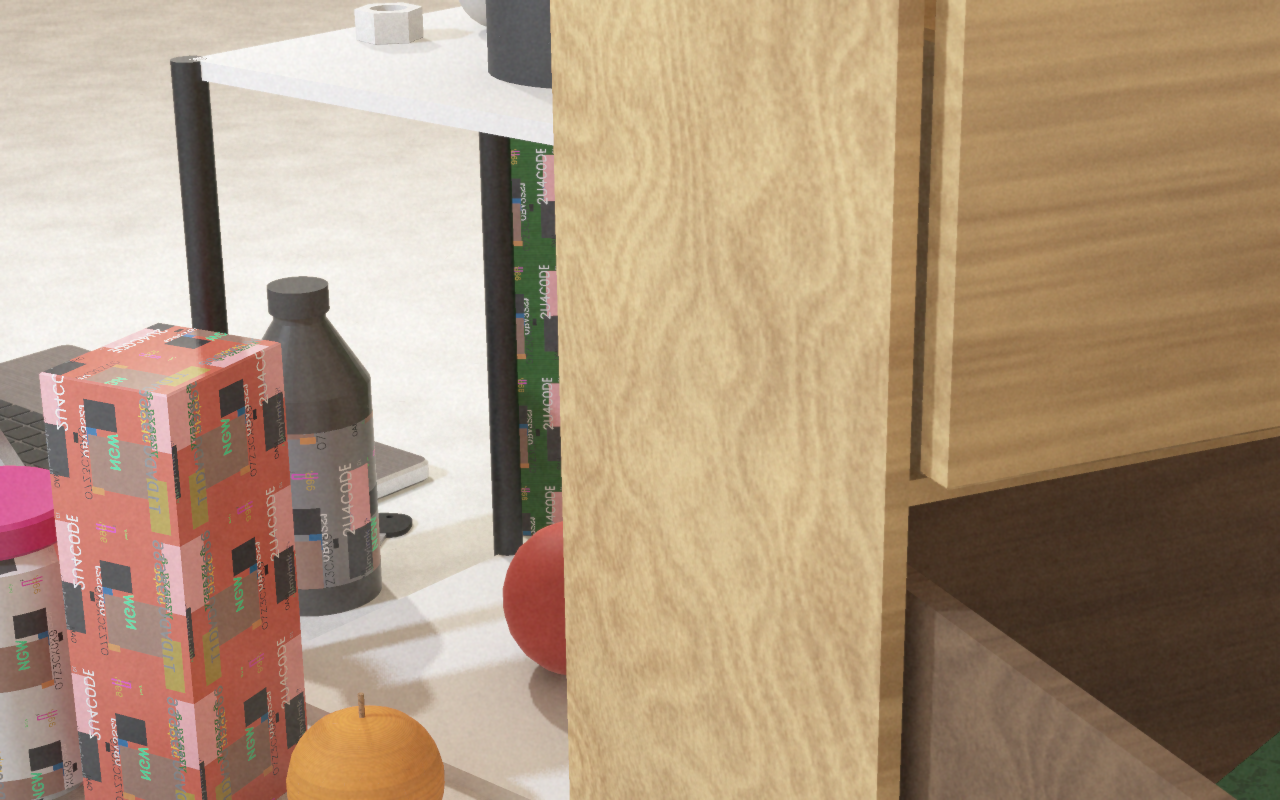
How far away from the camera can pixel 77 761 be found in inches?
36.68

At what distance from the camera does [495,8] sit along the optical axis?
0.87 metres

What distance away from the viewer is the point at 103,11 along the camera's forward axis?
9.235 feet

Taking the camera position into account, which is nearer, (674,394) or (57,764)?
(674,394)

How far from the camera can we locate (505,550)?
1.15 metres

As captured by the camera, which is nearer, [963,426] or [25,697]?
[963,426]

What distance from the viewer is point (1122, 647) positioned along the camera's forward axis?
651mm

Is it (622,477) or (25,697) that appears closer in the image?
(622,477)

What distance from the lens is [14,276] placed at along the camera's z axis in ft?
5.51

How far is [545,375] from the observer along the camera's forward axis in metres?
1.16

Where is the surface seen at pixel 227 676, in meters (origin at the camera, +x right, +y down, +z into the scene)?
(-0.166, 0.111, 0.886)

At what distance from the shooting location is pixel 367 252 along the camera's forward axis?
1.73 metres

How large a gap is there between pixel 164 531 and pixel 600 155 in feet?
0.95

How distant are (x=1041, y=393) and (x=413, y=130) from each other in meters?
1.68

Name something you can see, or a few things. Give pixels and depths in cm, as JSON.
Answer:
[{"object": "nut", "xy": [389, 23], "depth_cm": 95.4}, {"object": "bottle", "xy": [327, 451], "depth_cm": 107.6}]

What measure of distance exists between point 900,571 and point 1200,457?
6.06 inches

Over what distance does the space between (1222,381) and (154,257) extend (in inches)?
51.35

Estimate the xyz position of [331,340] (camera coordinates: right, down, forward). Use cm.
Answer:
(-15.1, -2.9, 107.9)
